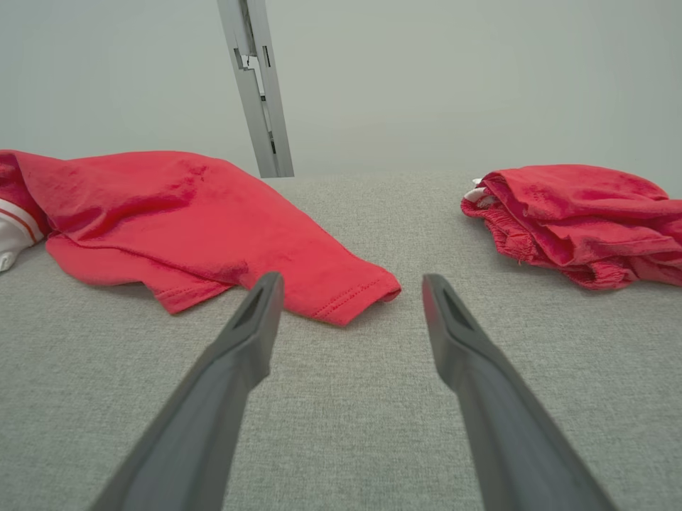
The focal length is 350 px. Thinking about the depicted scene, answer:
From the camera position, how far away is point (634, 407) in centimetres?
17.6

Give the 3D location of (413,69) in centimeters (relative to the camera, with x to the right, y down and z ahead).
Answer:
(13.4, -34.9, 65.0)

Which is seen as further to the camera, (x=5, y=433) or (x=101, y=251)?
(x=101, y=251)

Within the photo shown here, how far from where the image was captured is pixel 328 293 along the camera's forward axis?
0.766ft

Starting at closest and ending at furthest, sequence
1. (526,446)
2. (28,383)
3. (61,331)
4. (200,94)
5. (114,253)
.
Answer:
1. (526,446)
2. (28,383)
3. (61,331)
4. (114,253)
5. (200,94)

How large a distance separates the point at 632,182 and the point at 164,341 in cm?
39.9

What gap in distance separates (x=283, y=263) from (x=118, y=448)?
0.143m

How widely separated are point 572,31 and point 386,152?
1.277 ft

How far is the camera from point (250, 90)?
68.7 centimetres

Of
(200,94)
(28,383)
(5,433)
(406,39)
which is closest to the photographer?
(5,433)

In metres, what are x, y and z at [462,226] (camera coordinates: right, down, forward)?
(0.109, -0.027, 0.316)

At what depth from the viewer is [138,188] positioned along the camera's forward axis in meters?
0.313

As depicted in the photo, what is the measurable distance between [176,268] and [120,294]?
56 millimetres

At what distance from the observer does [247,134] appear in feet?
2.411

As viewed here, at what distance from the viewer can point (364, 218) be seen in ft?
1.112

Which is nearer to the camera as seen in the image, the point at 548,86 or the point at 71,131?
the point at 548,86

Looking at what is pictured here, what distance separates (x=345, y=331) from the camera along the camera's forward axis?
22.8 cm

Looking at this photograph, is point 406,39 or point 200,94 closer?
point 406,39

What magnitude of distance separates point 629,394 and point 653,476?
4.2 centimetres

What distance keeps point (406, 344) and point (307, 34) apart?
62.1 centimetres

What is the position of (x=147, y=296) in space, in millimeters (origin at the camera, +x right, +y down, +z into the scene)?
(-150, 32, 269)

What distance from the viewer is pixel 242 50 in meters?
0.646

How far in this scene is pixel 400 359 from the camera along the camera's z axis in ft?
0.684
